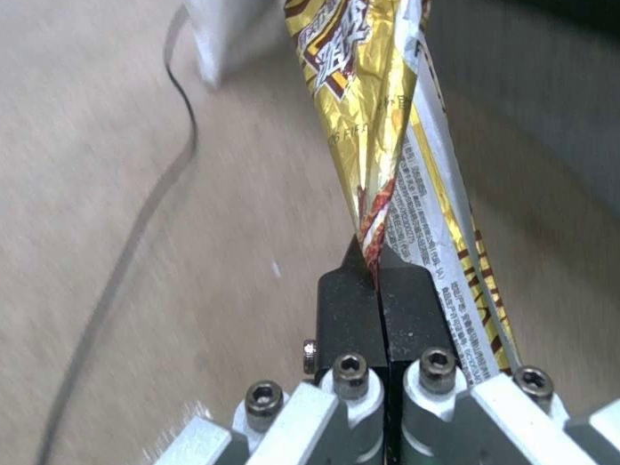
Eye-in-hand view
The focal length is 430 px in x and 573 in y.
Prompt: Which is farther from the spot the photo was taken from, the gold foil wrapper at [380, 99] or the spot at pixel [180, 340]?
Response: the spot at pixel [180, 340]

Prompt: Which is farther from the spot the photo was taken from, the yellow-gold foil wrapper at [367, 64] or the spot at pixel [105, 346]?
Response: the spot at pixel [105, 346]

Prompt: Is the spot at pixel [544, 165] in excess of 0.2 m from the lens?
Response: yes

